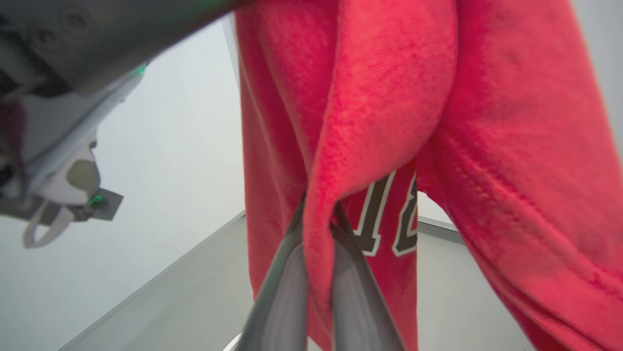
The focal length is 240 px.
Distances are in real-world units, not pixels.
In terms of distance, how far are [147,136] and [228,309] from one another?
0.468 metres

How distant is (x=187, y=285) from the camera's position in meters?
0.693

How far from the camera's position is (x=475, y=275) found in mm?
601

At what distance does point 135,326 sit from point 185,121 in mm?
548

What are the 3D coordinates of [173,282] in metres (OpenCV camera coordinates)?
(-0.411, 0.323, 0.709)

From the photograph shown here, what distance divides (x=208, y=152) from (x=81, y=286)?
0.406m

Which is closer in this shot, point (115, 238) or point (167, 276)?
point (115, 238)

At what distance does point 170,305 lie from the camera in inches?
25.23

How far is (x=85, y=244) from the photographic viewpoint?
18.92 inches

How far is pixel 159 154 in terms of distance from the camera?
0.569 m

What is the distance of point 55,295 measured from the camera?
17.68 inches

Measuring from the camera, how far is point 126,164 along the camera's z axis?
1.688ft

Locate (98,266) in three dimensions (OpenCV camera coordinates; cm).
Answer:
(-46.5, 20.2, 50.6)

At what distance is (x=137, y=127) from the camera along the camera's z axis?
517 millimetres

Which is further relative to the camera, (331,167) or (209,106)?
(209,106)

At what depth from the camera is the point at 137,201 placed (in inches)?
21.59

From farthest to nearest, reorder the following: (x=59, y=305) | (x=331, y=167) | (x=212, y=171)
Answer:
(x=212, y=171)
(x=59, y=305)
(x=331, y=167)

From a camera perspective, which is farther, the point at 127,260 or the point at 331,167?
the point at 127,260

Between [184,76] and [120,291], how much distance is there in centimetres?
53.8

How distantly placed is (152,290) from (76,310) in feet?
0.603

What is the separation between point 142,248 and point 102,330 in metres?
0.218

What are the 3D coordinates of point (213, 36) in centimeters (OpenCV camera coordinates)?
(-25.1, -35.9, 61.5)

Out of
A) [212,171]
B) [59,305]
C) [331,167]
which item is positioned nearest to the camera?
[331,167]
